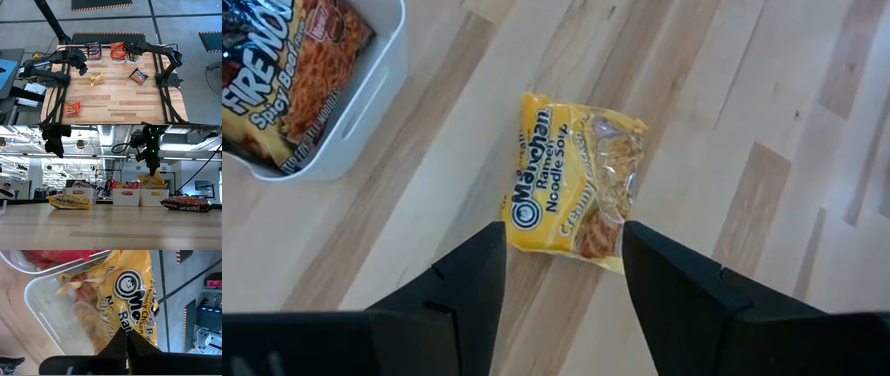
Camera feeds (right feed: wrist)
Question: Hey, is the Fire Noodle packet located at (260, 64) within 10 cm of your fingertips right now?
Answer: no

